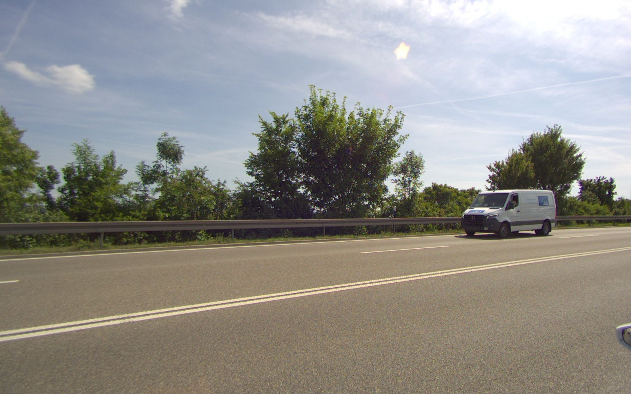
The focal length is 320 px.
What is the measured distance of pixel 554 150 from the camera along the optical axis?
26.9m

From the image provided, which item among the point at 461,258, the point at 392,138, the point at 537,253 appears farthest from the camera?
the point at 392,138

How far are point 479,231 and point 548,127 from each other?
18.0 metres

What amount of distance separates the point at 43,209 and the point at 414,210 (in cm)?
1757

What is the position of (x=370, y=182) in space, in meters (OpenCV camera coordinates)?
(2.95, -0.94, 18.30)

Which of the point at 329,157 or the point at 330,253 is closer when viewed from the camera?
the point at 330,253

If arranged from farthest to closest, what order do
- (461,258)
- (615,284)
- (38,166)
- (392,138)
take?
(392,138) > (38,166) > (461,258) > (615,284)

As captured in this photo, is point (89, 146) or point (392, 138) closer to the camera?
point (89, 146)

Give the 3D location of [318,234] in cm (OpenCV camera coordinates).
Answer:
(1, 141, 1355)

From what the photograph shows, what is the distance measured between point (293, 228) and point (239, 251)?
6.14 meters

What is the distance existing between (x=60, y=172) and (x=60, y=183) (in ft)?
1.59

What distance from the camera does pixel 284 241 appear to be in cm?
1212

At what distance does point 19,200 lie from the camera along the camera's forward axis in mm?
13536

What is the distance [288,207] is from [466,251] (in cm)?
872

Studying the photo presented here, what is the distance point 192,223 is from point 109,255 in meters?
2.94

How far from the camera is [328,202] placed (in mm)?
17017

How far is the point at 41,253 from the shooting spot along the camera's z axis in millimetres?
8669

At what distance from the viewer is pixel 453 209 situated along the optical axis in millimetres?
21924

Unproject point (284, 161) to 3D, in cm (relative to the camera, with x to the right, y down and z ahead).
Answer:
(-173, -186, 1664)

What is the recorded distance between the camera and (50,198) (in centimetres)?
1286

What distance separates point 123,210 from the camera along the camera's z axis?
40.4 feet

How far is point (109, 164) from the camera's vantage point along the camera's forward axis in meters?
13.0

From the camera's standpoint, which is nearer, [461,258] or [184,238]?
[461,258]
